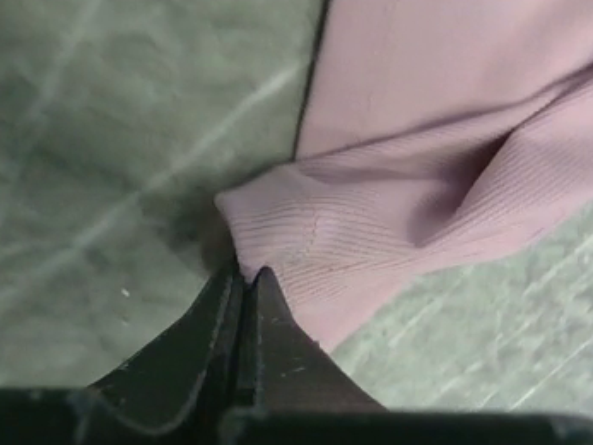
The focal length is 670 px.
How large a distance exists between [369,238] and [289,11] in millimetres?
67

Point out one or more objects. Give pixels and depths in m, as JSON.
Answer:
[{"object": "ribbed pink hem", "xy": [322, 247], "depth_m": 0.174}]

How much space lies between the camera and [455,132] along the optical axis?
19.6cm

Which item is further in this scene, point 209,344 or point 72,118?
point 72,118

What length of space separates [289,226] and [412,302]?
0.10 m

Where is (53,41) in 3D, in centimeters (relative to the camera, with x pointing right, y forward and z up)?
(-4.5, 12.0, 3.3)

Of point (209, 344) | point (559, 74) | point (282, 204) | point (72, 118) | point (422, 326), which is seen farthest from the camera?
point (422, 326)

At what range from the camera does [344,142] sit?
179mm

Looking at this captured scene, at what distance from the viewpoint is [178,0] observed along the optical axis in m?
0.13

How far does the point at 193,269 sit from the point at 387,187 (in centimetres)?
5.8

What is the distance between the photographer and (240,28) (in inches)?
5.53

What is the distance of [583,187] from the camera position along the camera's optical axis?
0.699 ft

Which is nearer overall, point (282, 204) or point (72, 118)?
point (72, 118)

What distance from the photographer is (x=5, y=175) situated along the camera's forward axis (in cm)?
13.0

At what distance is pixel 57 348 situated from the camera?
0.542 feet

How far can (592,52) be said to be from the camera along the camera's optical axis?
0.684 feet

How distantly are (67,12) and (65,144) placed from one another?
2.7 cm

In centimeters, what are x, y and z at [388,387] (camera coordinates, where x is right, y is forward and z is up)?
(3.8, 27.9, -6.8)
